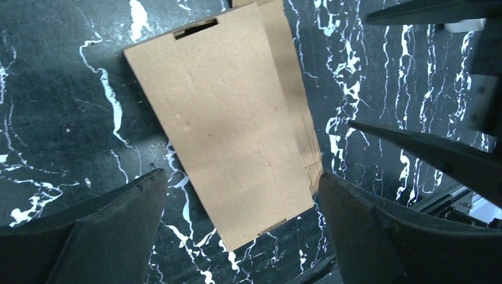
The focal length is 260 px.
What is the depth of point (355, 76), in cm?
30.8
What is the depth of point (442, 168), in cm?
16.1
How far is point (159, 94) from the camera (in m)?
0.16
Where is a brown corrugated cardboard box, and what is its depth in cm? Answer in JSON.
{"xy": [206, 71], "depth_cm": 16.8}
